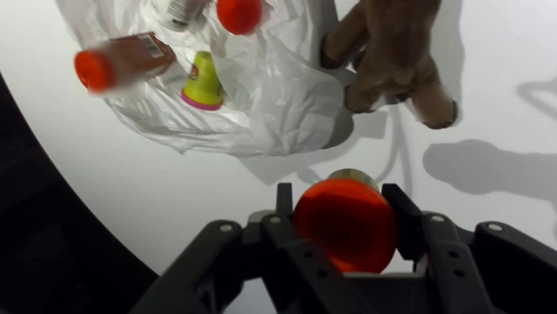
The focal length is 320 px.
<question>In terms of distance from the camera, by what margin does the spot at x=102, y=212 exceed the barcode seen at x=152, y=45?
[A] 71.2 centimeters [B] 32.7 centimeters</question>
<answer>[B]</answer>
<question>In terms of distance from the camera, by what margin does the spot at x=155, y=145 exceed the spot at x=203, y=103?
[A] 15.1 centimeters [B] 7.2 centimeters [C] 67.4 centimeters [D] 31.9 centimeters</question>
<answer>[A]</answer>
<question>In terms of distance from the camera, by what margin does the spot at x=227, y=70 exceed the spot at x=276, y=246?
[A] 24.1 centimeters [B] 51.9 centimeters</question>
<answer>[A]</answer>
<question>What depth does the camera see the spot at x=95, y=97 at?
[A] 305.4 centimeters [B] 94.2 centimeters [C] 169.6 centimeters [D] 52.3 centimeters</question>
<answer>[D]</answer>
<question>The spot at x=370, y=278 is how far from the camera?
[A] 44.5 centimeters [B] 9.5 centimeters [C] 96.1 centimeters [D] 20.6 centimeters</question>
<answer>[B]</answer>
